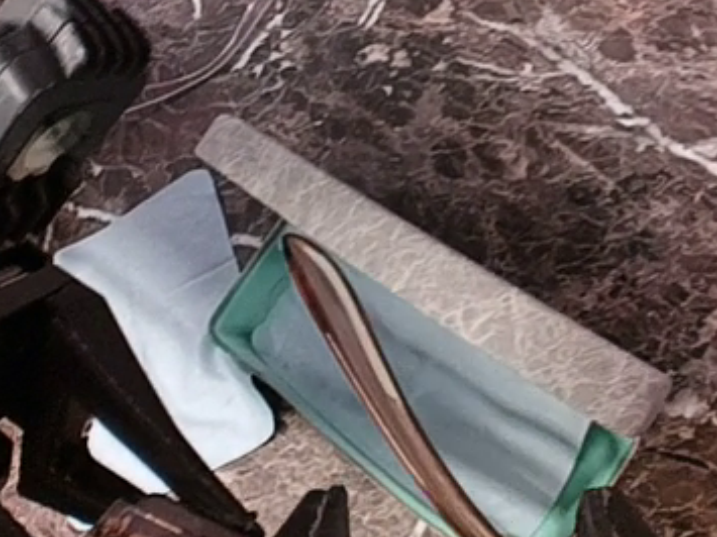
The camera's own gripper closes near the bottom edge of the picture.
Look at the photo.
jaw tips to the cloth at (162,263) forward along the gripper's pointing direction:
190mm
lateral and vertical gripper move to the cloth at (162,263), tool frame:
left by 140mm, down by 82mm
